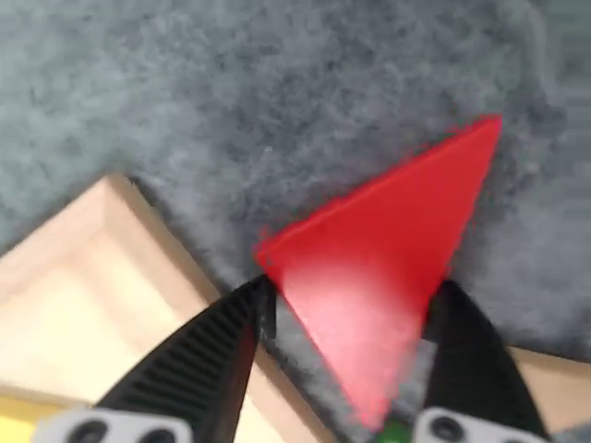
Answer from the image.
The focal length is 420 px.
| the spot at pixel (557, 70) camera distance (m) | 0.09 |
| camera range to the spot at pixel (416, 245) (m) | 0.10 |
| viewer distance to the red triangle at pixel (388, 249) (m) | 0.11 |
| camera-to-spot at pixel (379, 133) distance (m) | 0.10 |
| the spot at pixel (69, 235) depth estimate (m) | 0.11 |
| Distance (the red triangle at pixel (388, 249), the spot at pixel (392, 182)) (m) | 0.02 |
